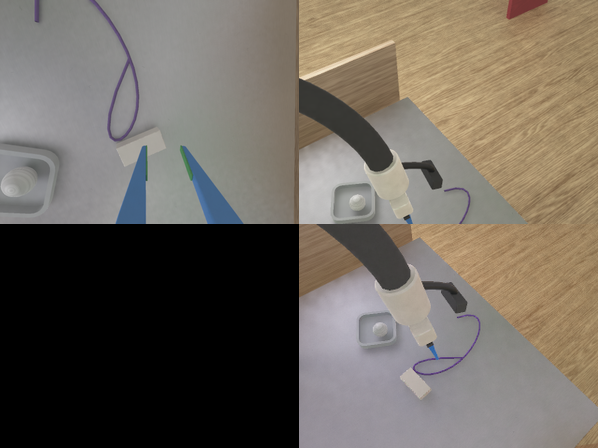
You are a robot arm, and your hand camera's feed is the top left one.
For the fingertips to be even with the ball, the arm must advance 5.7 cm.
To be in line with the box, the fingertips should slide 3.3 cm left.
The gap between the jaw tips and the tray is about 27.3 cm.
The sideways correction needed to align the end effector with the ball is 19.9 cm left.
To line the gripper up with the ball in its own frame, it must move 9.6 cm down.
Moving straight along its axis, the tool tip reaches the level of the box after 11.3 cm.
